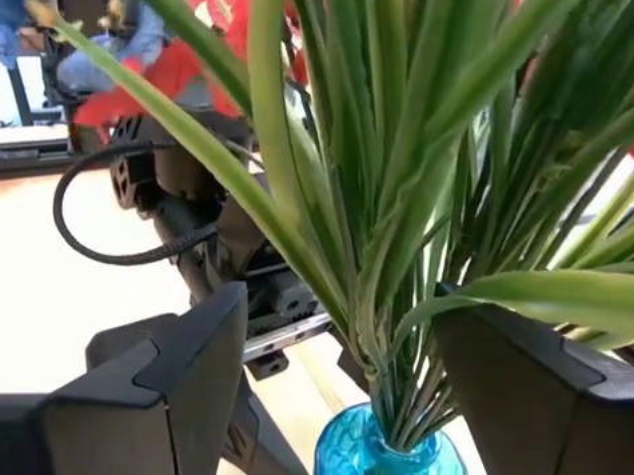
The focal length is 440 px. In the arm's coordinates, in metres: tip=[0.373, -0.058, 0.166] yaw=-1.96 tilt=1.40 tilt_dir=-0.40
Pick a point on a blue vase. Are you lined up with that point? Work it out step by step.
Blue vase: at (353, 450)
Where the gripper would land if lowered vertically: (351, 304)
Error right in the picture: about 0.014 m
Error up in the picture: about 0.025 m, after correcting for the viewing angle (in raw pixels, the point is below the landing spot)
Picture right, in the arm's axes = (cos(yaw), sin(yaw)) = (cos(-1.96), sin(-1.96)) = (-0.379, -0.925)
Picture up, in the arm's axes = (-sin(yaw), cos(yaw)) = (0.925, -0.379)
Move = error right * picture right + error up * picture up = 0.014 * (-0.379, -0.925) + 0.025 * (0.925, -0.379) = (0.018, -0.022) m
New position = tip + move = (0.373, -0.058) + (0.018, -0.022) = (0.391, -0.080) m
Length of the move = sqrt(0.018^2 + (-0.022)^2) = 0.028 m
Lined up (within 0.02 m)? 0.028 >= 0.02, so no
